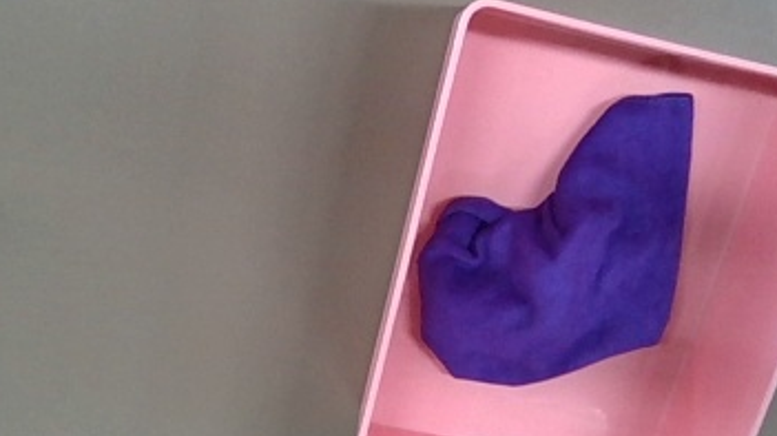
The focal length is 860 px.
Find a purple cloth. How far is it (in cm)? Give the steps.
Position in the image: (539, 293)
Opposite edges: (432, 239), (680, 239)
Apparent span = 680 - 432 = 248 px
Physical span: about 16.8 cm
Depth = focal length * physical span / apparent span = 860 * 16.8 / 248 = 58.3 cm
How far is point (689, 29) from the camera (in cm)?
54.9
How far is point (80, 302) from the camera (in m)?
0.59
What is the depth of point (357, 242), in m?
0.59
